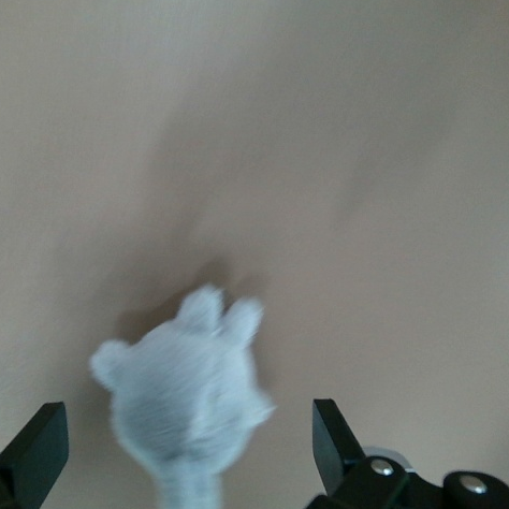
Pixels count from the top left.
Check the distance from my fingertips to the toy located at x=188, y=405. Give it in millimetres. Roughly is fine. 41
